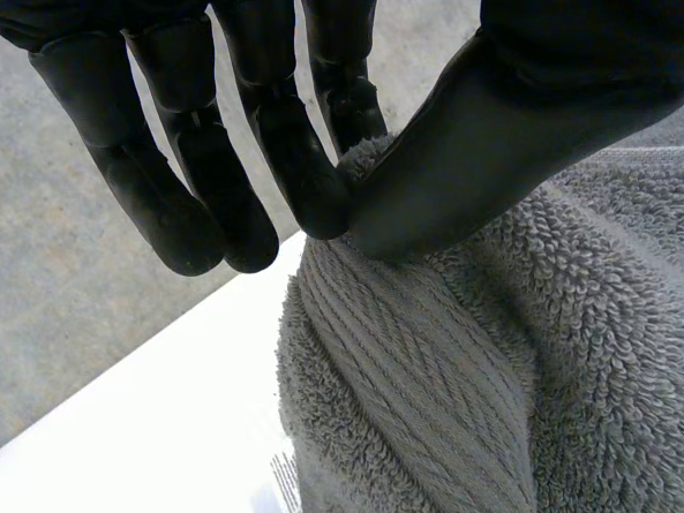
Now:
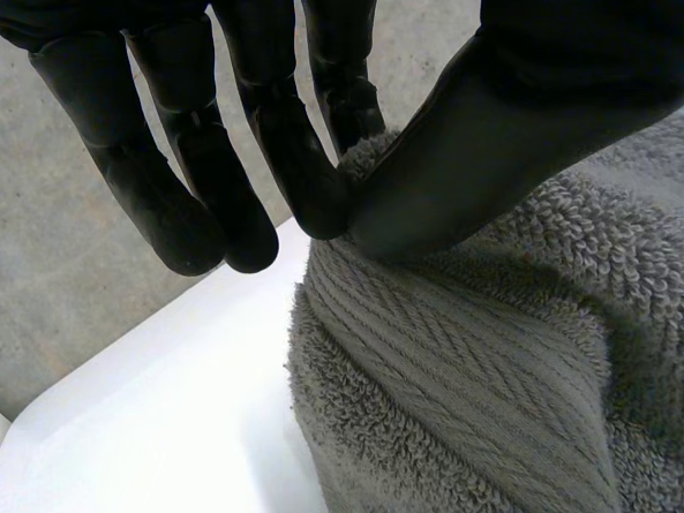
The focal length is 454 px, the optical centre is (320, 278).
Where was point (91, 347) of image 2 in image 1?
[51, 399]
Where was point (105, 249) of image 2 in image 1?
[67, 297]
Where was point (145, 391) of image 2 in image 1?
[107, 448]
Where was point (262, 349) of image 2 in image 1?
[227, 402]
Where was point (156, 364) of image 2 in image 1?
[118, 418]
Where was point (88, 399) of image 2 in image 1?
[45, 457]
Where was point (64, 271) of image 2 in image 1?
[22, 321]
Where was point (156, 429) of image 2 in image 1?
[116, 491]
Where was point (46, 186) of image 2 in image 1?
[5, 234]
